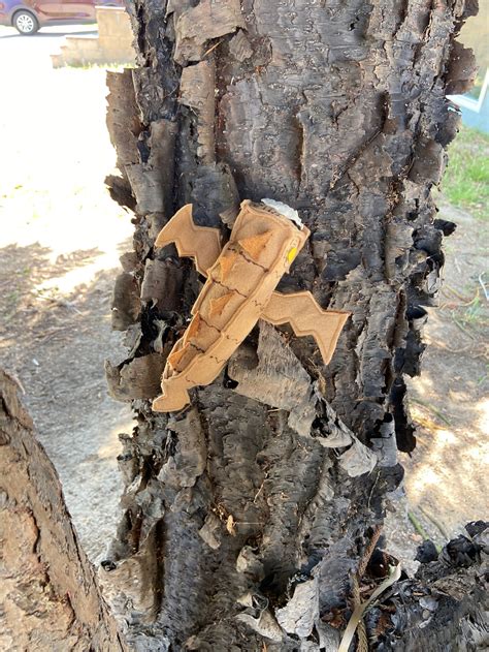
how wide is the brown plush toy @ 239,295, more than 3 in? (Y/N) Y
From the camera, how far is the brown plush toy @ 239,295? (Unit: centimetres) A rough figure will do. The brown plush toy @ 239,295 sits 66 cm from the camera.
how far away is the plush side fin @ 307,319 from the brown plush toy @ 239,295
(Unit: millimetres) The real-world distance between the brown plush toy @ 239,295 and the plush side fin @ 307,319 is approximately 65 mm.
